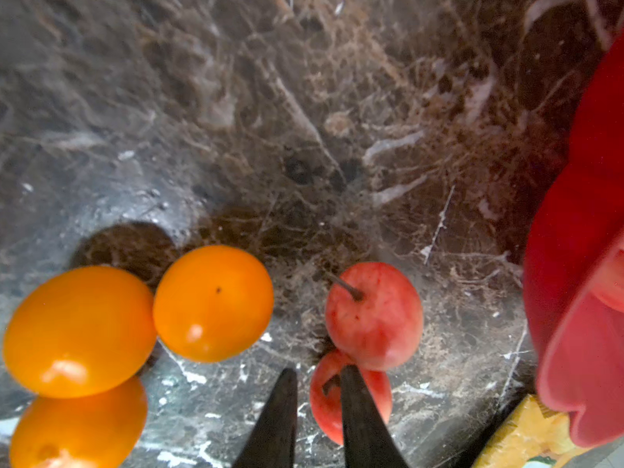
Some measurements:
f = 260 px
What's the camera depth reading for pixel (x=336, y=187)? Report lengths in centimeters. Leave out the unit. 9.3
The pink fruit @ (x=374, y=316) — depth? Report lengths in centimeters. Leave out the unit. 8.7
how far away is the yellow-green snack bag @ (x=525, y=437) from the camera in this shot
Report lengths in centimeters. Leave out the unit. 19.2
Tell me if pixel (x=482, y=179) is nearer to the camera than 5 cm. No
